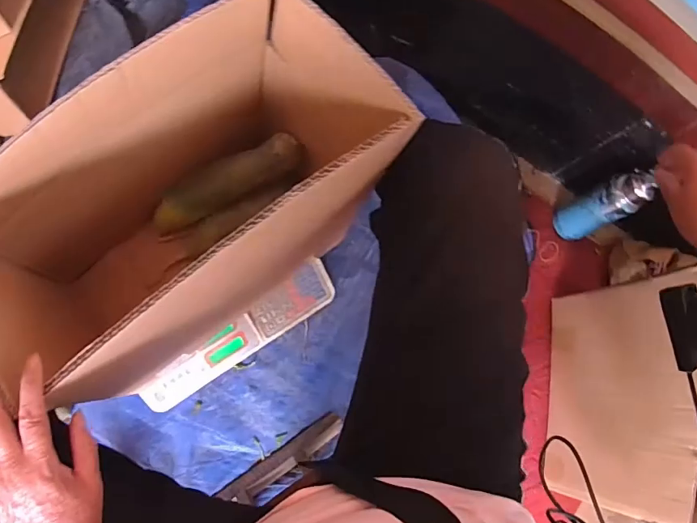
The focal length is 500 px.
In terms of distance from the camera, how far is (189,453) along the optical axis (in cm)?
67.8

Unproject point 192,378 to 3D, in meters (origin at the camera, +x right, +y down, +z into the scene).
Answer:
(-0.226, 0.165, 0.683)

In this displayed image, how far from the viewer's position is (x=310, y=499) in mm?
363

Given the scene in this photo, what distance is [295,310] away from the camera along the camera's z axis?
72.8 cm

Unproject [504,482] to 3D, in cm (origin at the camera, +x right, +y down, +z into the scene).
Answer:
(14.7, 20.1, 41.5)

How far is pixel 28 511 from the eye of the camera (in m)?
0.250

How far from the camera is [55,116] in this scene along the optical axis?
332 mm

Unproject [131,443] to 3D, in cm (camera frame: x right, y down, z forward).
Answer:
(-32.5, 26.1, 65.6)

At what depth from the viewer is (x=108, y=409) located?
671 mm

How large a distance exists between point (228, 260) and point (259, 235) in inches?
1.09

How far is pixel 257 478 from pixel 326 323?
0.263 meters

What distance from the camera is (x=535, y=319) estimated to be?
85.0 centimetres

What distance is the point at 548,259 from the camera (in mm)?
872

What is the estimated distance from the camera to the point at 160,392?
26.08 inches
